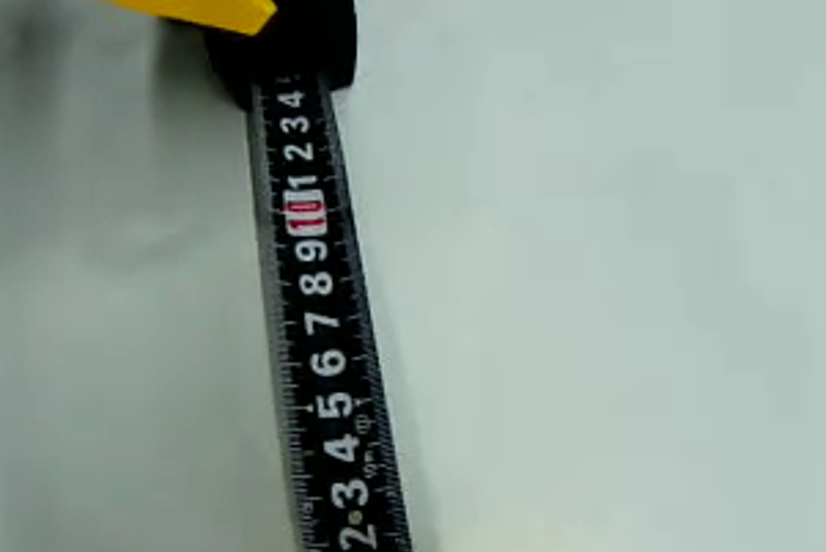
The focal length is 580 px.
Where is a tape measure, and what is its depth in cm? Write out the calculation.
Location: (347, 490)
Endpoints: (276, 365), (374, 349)
Size in pixels = √((374 - 276)² + (365 - 349)²) = 99 px
True size ≈ 2.2 cm
Depth = focal length · true size / size in pixels = 580 · 2.2 / 99 = 12.9 cm
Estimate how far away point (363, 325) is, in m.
0.13
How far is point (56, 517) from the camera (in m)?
0.13
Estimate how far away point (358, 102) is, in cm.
16.8
